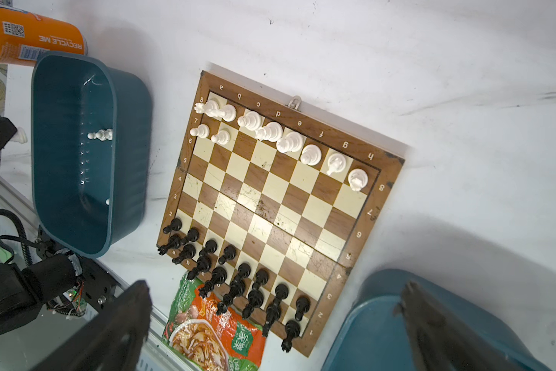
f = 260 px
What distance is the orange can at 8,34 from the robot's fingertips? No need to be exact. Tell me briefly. Close to 42 cm.
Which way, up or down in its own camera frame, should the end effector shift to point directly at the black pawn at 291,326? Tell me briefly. It's down.
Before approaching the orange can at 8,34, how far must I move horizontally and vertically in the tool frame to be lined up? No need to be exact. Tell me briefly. It's 31 cm left and 6 cm up.
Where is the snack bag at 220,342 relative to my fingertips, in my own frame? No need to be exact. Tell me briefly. Shift 7 cm left, 29 cm down and 14 cm forward.
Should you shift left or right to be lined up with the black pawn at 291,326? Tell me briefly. Right, I think.
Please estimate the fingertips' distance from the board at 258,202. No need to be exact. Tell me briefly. The fingertips are 20 cm from the board at 258,202.
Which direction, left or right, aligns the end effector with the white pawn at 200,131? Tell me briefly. I'd say left.
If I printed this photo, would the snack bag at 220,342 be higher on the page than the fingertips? No.
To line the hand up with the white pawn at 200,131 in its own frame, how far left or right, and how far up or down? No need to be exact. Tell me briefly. Shift 9 cm left and 3 cm down.
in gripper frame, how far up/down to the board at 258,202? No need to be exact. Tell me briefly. Move 10 cm down.
